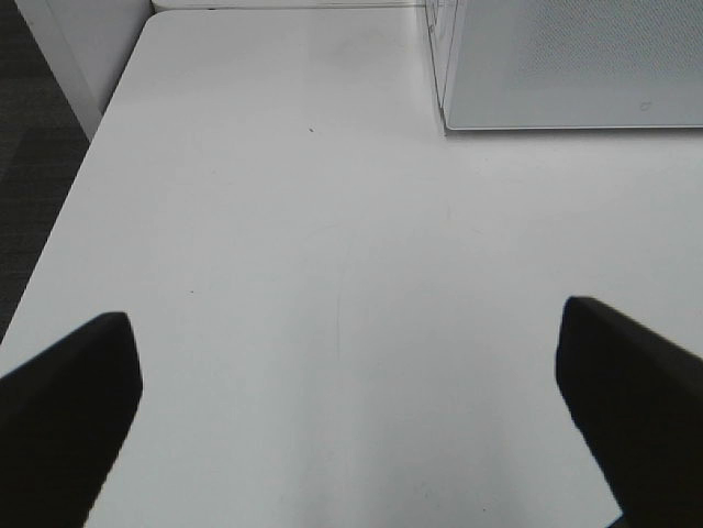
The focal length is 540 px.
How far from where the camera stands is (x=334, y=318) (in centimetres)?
40.8

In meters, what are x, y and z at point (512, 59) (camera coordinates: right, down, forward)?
(0.135, -0.149, 0.453)

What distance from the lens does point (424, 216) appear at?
47.0 centimetres

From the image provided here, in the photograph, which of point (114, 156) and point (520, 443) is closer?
point (520, 443)

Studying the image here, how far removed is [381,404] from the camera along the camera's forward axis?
366mm

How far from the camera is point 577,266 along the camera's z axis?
43.5 cm

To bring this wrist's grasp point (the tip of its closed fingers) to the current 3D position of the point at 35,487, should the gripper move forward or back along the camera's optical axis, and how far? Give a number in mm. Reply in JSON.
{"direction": "back", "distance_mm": 36}

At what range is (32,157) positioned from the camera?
1.621 m

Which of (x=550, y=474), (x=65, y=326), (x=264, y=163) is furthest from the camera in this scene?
(x=264, y=163)

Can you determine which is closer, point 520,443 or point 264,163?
point 520,443

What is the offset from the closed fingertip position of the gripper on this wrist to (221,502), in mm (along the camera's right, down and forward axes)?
(-77, 126, 209)

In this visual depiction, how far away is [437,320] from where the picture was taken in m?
0.406

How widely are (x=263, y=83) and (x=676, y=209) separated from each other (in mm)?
421

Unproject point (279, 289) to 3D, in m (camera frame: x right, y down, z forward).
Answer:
(-0.055, 0.039, 0.425)

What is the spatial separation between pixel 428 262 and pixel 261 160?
7.56 inches

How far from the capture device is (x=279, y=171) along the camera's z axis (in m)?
0.509

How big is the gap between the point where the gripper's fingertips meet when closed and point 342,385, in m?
0.263

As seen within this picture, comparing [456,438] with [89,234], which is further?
[89,234]

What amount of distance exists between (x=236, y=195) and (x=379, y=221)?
13.2 centimetres

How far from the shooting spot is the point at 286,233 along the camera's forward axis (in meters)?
0.460

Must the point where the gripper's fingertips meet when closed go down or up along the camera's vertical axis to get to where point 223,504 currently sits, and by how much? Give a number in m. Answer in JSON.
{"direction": "down", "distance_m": 0.127}

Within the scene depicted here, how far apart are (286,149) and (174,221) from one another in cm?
12.9

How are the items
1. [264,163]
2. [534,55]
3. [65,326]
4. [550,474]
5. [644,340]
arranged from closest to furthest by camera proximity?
[644,340] < [550,474] < [65,326] < [534,55] < [264,163]

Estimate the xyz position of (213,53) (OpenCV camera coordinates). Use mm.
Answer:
(-157, -215, 631)

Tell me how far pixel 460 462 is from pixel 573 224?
22.7cm

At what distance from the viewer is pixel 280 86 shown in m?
0.590

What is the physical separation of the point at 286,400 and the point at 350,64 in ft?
1.298
